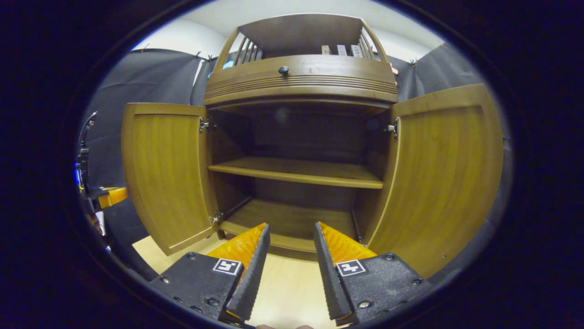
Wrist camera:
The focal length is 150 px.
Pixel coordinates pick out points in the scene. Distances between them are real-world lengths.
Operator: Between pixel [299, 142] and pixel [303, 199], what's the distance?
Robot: 33.5 cm
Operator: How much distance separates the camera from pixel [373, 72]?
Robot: 24.9 cm
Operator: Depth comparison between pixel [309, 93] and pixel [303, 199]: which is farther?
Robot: pixel [303, 199]
